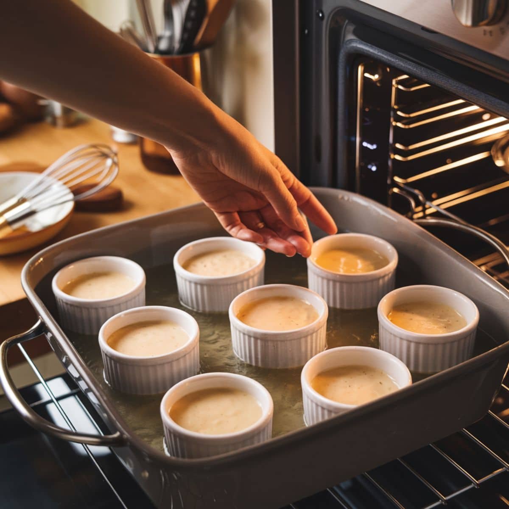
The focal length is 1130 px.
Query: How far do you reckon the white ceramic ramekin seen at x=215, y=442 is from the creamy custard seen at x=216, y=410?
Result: ~6.0 centimeters
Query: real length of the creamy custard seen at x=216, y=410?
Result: ~7.5 centimeters
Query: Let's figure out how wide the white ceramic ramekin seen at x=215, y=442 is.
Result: ~8.7 centimeters
